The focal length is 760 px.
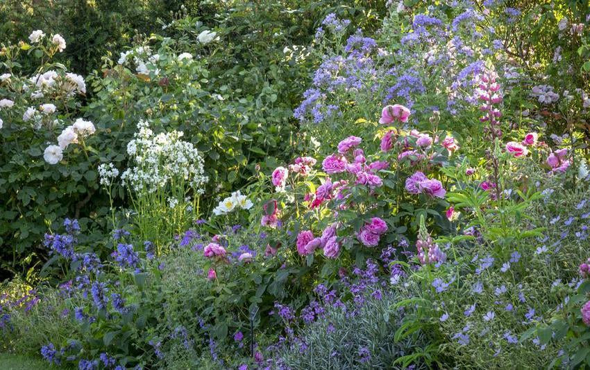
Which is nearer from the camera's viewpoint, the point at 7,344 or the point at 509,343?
the point at 509,343

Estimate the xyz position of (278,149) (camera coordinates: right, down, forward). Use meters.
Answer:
(-0.14, -0.30, 6.57)

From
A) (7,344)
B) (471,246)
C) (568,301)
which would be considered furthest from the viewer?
(7,344)

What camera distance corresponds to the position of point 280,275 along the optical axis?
13.0 ft

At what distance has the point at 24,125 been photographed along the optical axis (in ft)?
19.8

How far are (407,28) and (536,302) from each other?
3860mm

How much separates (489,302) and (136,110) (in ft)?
13.8

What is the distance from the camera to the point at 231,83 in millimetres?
7375

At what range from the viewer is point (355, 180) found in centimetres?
380

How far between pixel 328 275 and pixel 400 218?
0.50 meters

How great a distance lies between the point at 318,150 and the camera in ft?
17.3

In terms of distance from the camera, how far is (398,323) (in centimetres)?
299

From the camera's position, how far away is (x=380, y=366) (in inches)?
113

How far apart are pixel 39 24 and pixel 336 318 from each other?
22.1 feet

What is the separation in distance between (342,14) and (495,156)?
4.79 metres

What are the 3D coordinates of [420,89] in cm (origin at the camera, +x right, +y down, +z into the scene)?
(83, -64, 505)

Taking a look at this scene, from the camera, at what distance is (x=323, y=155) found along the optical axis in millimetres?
5211

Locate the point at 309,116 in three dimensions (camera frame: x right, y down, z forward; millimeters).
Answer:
(109, -523, 5801)

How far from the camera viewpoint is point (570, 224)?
10.1 feet

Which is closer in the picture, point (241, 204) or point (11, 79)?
point (241, 204)

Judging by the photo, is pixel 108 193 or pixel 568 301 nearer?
pixel 568 301

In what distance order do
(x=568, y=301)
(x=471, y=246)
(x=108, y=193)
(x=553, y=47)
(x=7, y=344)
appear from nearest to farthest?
(x=568, y=301), (x=471, y=246), (x=7, y=344), (x=108, y=193), (x=553, y=47)

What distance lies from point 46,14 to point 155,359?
570cm
